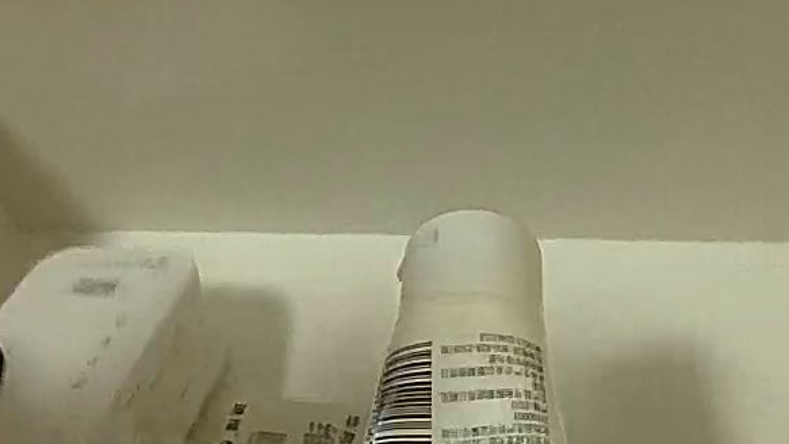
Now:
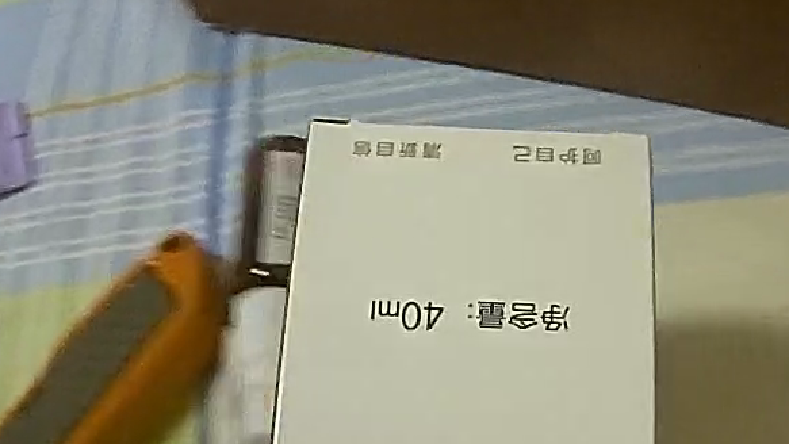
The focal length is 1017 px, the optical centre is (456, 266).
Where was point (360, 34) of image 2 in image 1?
out of view
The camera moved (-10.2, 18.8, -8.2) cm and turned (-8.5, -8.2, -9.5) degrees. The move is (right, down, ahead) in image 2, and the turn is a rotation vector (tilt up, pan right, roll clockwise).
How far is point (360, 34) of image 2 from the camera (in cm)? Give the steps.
In image 1: out of view, so can't triangulate
Estimated depth ≈ 30.6 cm
